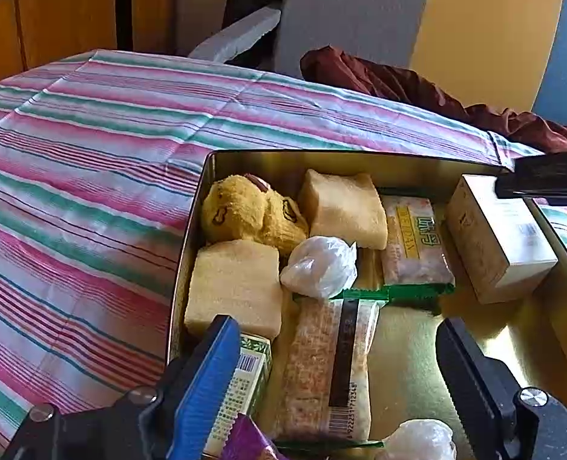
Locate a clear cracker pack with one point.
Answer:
(414, 247)

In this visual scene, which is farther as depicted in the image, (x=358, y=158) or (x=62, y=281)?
(x=358, y=158)

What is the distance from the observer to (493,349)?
0.746 feet

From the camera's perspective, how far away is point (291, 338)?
0.22 metres

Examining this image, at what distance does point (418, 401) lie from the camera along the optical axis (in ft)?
0.67

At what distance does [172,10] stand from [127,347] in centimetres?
134.0

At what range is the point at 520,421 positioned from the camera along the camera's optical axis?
6.3cm

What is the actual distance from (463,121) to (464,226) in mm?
311

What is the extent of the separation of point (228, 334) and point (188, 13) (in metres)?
1.46

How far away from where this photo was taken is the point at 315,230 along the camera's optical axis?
26.0cm

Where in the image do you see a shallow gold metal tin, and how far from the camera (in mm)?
(351, 157), 301 mm

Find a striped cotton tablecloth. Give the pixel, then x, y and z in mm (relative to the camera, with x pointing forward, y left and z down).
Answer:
[36,193], at (317, 255, -34)

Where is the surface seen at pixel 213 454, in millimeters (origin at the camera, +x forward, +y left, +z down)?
(147, 35, 103)

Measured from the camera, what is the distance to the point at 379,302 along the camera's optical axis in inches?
8.90

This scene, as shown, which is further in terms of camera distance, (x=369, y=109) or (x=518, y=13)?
(x=518, y=13)

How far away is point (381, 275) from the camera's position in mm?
264

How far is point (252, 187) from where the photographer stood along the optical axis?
263 millimetres

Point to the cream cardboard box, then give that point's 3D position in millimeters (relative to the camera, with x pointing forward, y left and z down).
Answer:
[495,247], at (235, -151, 13)

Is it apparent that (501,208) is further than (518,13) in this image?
No

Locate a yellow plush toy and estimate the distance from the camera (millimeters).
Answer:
(249,216), 247 millimeters

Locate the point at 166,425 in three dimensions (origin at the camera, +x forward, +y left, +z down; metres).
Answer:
(0.072, 0.028, 0.043)

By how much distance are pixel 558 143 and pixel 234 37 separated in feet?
2.14
